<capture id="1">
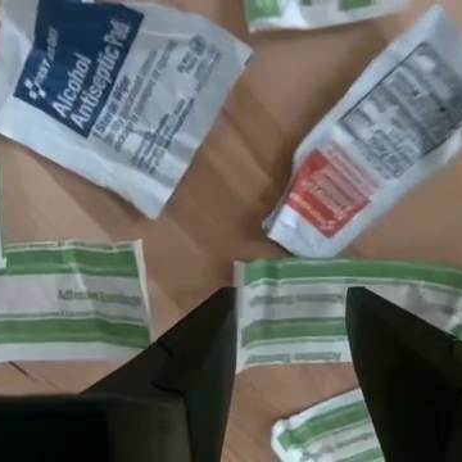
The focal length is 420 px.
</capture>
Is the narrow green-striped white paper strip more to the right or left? right
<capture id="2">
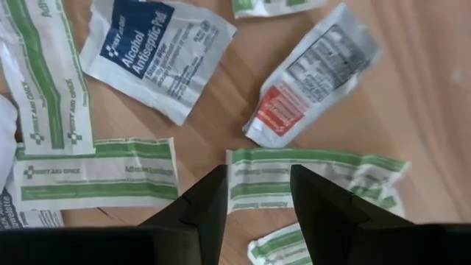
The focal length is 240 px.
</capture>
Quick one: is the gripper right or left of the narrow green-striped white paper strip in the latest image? left
